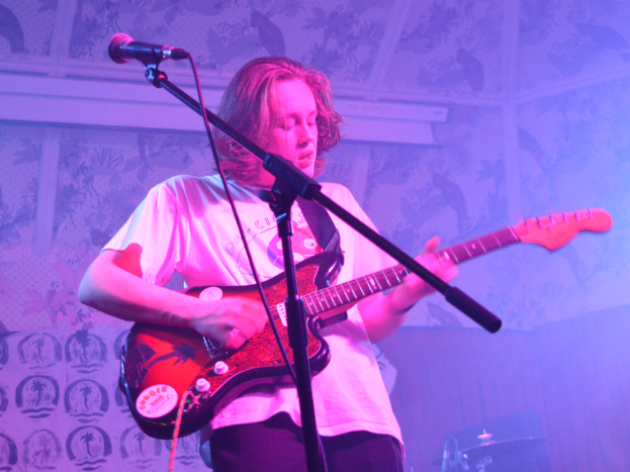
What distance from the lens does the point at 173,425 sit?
118 centimetres

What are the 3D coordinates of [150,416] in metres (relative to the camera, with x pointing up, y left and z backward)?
(-0.38, 0.35, -1.19)

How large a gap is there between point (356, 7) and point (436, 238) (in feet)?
6.96

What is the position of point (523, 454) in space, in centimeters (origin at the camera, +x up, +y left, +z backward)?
(-130, -124, -331)

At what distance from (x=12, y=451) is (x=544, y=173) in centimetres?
337

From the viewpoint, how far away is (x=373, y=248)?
1.67 metres

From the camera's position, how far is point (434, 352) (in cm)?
358

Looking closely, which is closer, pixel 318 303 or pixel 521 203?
pixel 318 303

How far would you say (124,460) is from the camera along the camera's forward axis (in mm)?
2796

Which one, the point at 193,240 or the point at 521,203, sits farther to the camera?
the point at 521,203

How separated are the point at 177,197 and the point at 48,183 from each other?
1773 mm

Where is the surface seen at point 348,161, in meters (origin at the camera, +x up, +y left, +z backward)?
(0.45, -0.20, -3.39)

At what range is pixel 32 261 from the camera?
2997mm

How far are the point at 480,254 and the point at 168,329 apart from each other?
2.83 feet

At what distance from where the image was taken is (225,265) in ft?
4.74

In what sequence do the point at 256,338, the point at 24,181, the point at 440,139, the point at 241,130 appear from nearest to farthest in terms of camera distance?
1. the point at 256,338
2. the point at 241,130
3. the point at 24,181
4. the point at 440,139

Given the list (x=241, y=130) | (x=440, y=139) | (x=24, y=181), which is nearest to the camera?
(x=241, y=130)

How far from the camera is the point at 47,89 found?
276cm

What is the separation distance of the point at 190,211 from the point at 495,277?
2721 mm

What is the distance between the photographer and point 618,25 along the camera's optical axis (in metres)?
3.38

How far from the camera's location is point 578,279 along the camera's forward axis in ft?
11.7

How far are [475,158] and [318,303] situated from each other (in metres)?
2.54
